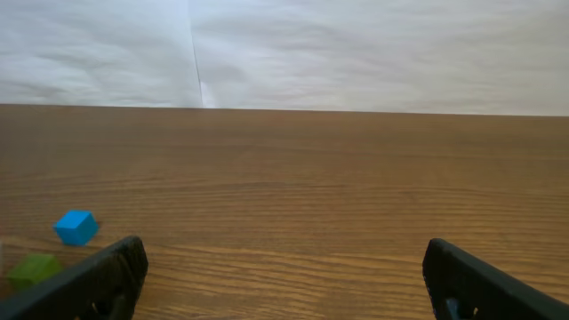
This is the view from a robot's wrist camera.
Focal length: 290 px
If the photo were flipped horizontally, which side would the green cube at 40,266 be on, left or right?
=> Right.
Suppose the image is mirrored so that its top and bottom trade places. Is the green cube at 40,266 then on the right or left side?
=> Left.
